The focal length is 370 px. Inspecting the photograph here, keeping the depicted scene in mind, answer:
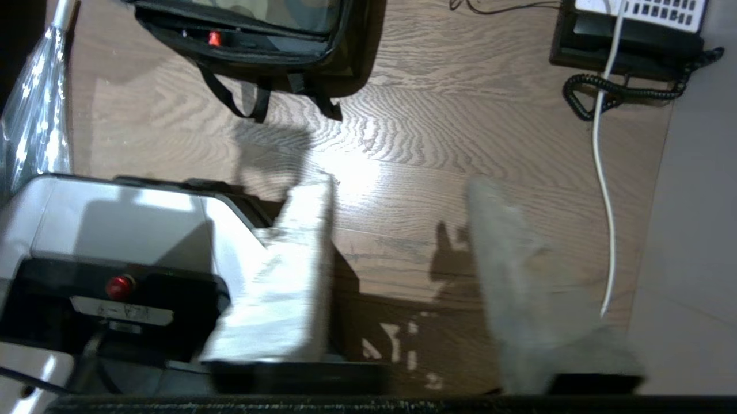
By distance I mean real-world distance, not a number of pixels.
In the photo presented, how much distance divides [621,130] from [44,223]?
0.872m

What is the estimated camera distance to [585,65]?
618 millimetres

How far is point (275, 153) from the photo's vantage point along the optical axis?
2.260 ft

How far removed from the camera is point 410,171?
26.42 inches

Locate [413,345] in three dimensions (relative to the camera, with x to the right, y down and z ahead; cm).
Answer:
(8.0, 25.6, 69.9)

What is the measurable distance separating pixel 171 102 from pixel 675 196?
891mm

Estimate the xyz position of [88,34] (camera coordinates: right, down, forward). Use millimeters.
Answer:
(-538, -335, 702)

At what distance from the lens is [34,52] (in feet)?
2.310

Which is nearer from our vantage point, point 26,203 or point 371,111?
point 26,203

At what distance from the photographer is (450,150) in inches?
26.12

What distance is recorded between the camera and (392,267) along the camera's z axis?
686 mm

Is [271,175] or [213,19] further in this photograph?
[271,175]

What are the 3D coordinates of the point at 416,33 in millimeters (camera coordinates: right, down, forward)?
(82, -313, 658)

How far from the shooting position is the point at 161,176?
0.704m

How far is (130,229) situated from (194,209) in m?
0.087

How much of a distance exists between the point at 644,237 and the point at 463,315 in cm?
34.4

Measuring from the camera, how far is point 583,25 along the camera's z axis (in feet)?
1.878

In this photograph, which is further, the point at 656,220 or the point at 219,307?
the point at 656,220

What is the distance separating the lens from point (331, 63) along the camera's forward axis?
1.788ft

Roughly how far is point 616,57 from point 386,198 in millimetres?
434

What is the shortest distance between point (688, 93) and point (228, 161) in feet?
2.601
